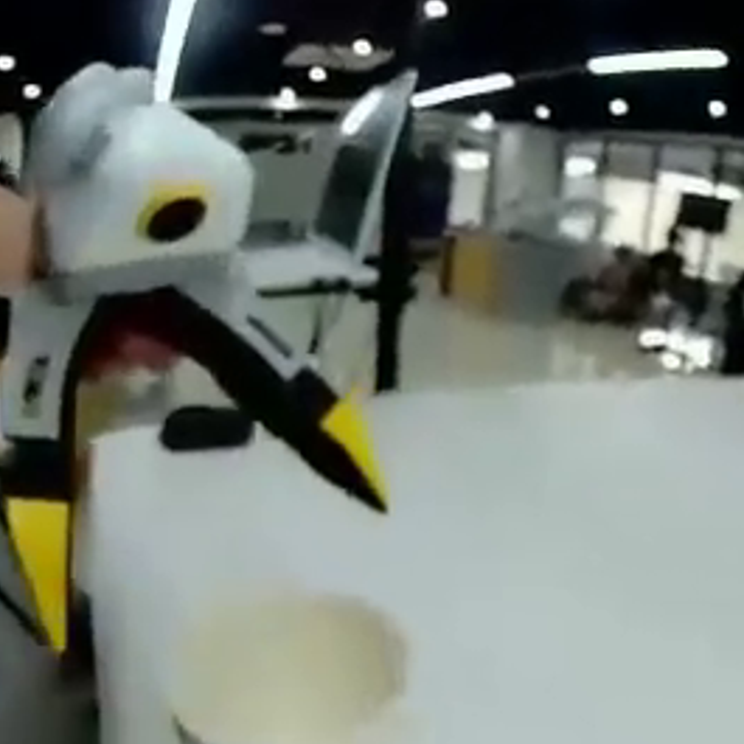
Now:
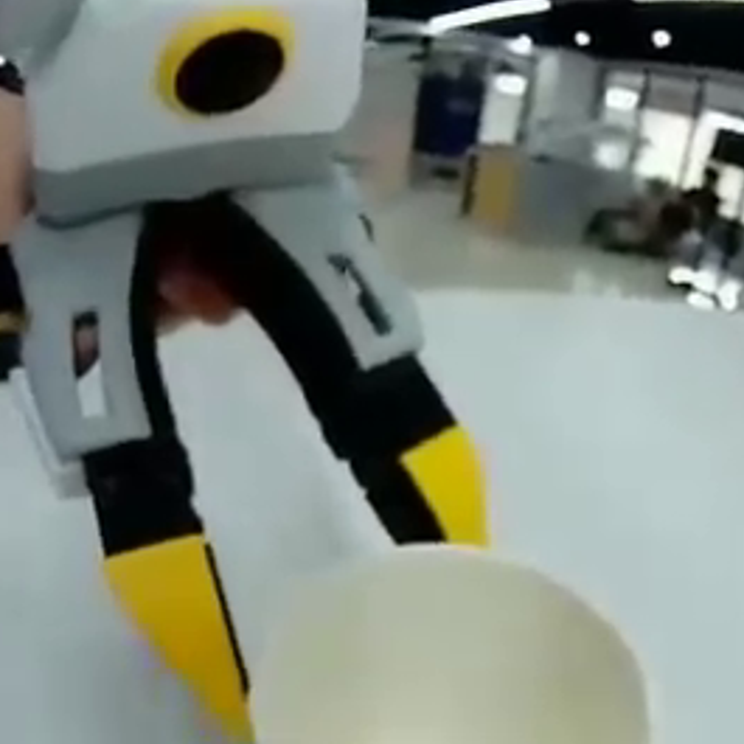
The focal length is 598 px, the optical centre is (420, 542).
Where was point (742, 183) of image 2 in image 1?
[704, 243]
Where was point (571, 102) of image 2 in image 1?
[534, 175]
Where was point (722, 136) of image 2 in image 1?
[686, 200]
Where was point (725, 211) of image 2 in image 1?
[690, 272]
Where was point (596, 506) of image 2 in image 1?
[716, 535]
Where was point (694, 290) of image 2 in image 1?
[666, 351]
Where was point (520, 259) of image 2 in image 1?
[501, 336]
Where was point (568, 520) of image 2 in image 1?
[705, 544]
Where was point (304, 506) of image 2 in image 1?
[547, 546]
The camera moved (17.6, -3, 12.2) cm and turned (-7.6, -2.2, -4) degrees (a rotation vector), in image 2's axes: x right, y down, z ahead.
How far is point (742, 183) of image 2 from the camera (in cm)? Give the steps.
Same point in image 1: (704, 243)
Lens distortion: too large to triangulate
Estimated depth ≈ 366.7 cm
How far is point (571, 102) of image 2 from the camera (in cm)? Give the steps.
Same point in image 1: (534, 175)
Lens distortion: too large to triangulate
Estimated depth ≈ 414.3 cm
